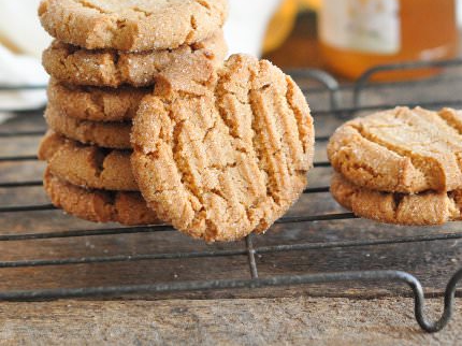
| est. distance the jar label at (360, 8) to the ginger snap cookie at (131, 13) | 222 millimeters |
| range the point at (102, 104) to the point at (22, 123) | 174 millimeters |
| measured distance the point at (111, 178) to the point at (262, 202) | 63 millimeters |
